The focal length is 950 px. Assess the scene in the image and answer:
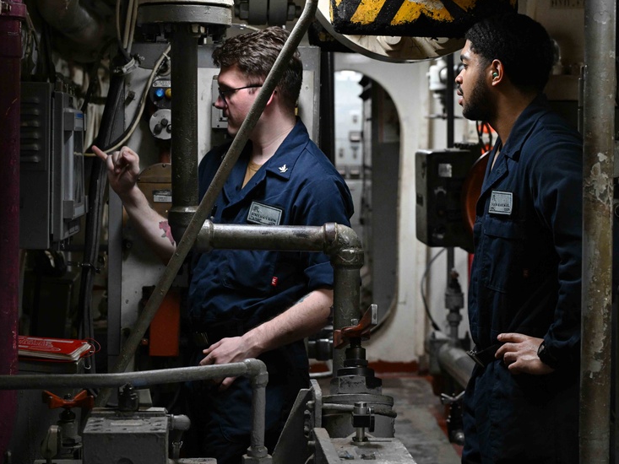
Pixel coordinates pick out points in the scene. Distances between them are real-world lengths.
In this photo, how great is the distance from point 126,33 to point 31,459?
63.1 inches

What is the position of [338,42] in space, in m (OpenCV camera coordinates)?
(0.09, -0.60, 3.00)

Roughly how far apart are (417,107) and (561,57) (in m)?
2.72

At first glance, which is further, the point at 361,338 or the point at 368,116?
the point at 368,116

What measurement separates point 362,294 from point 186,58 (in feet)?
15.4

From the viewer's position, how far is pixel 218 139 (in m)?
3.19

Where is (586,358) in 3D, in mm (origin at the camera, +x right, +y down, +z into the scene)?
(487, 223, 1660)

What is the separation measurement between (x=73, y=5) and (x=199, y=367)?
2015mm

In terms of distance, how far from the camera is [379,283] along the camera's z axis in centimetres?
625

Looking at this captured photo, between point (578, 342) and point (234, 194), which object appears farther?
point (234, 194)

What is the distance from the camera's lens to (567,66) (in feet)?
10.1

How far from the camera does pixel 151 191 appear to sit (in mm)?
3129

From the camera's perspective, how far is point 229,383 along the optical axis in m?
2.49

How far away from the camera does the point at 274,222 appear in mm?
2500

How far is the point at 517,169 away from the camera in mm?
2106

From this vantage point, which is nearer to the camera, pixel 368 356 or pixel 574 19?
pixel 574 19

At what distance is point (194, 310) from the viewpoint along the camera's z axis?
258 cm

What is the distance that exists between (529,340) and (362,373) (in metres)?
0.46

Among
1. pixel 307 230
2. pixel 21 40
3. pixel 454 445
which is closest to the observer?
pixel 307 230

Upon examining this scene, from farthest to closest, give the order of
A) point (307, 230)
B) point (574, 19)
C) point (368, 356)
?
point (368, 356), point (574, 19), point (307, 230)

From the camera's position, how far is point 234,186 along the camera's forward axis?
265 centimetres

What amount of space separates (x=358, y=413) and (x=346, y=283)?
1.64ft

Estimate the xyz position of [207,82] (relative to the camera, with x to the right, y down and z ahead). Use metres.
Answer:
(-0.34, -0.50, 3.16)
